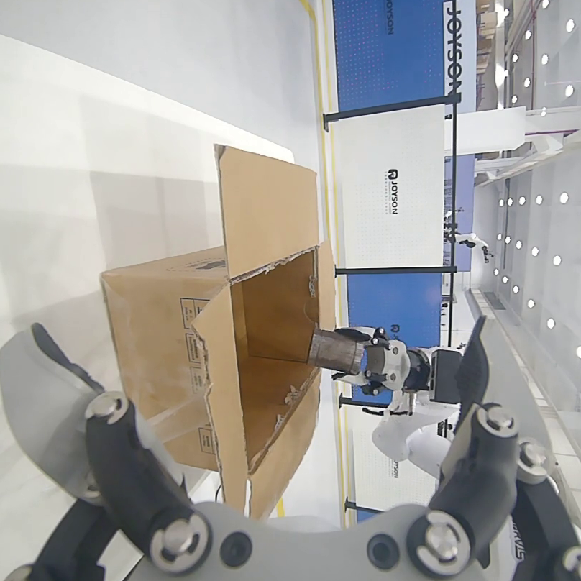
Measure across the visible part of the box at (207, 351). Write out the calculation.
Real size ≈ 35.4 cm
Opposite edges: (187, 464), (245, 152)
Apparent size = √((245 − 187)² + (464 − 152)²) = 317 px
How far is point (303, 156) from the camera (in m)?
2.737
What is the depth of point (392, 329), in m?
3.494
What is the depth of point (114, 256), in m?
0.386
